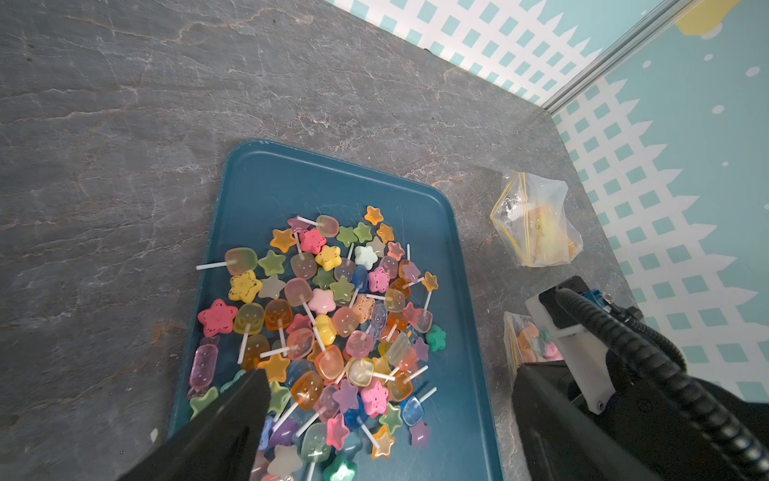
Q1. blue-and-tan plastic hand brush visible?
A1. nope

